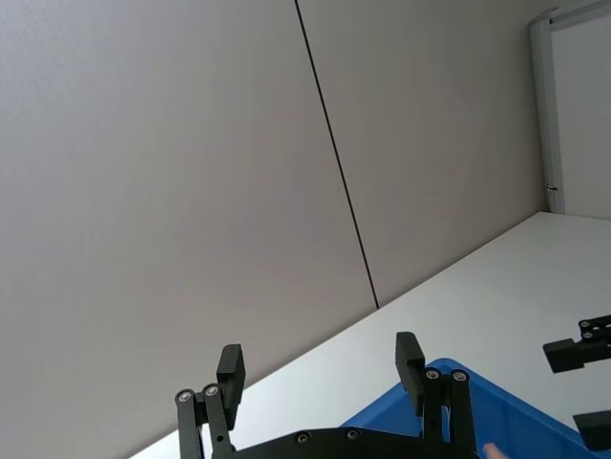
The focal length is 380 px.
1. Estimate, in the real 3D scene, the distance from the surface at column 90, row 394 to the surface at column 405, row 241. Report lengths in millimeters. Leave out the unit.
482
2. Pick the farther one: the surface at column 90, row 394 or the surface at column 558, row 17.
surface at column 558, row 17
3. Next, the distance between the surface at column 136, row 183 and the surface at column 476, row 99. Report lengths in millimeters. Leave out the unit.
549
4. i need the depth for the surface at column 304, row 332
Report lengths in millimeters. Leave out the unit.
554
